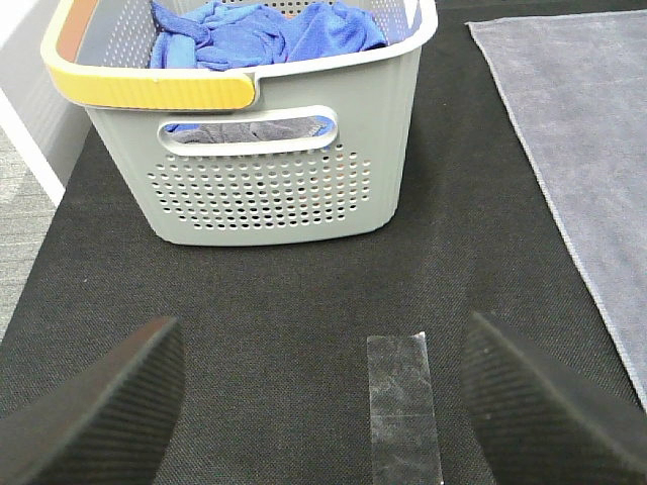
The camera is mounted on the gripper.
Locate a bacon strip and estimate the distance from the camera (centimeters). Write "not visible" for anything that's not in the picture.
not visible
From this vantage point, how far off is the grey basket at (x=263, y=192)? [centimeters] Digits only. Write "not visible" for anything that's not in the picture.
39.4
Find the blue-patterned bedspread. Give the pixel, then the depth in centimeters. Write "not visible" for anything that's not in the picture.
not visible
